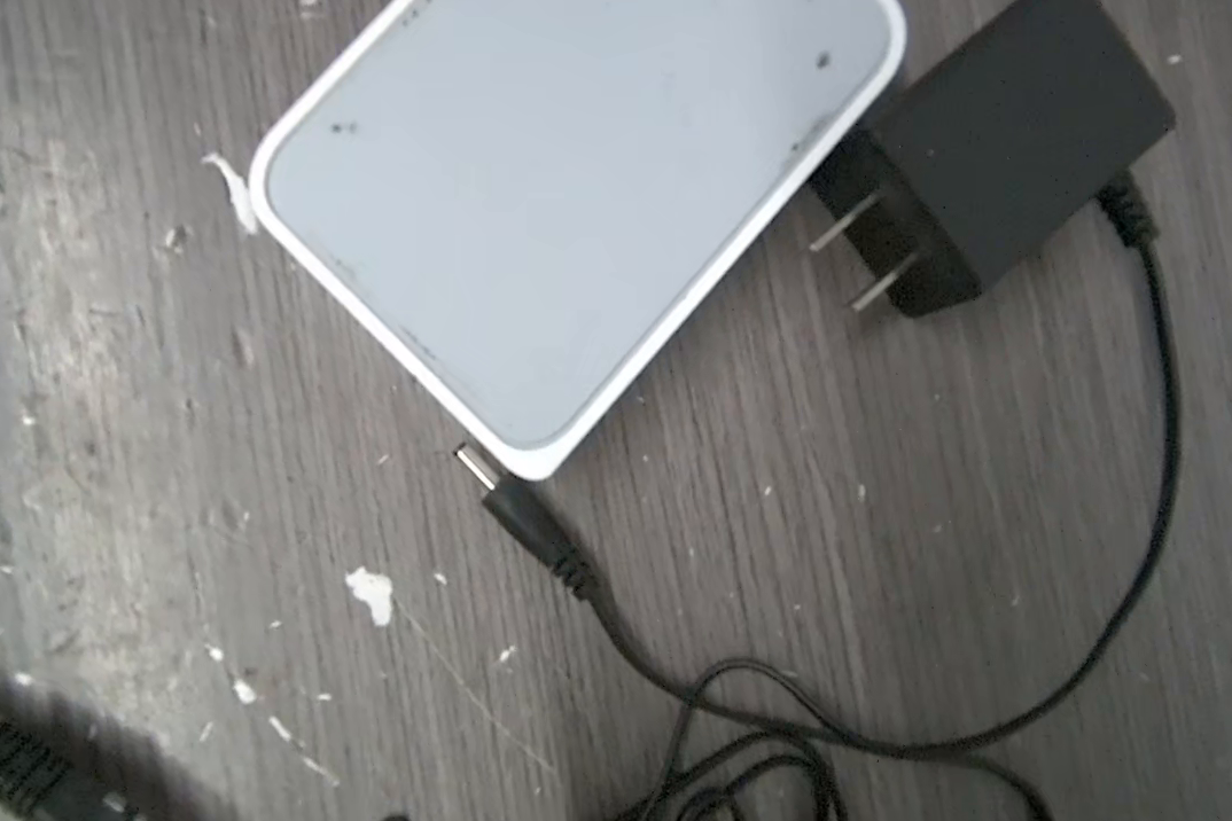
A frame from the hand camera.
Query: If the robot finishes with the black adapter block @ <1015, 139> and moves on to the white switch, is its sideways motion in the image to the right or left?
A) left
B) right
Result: A)
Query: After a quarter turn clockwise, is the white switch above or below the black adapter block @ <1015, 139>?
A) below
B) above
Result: B)
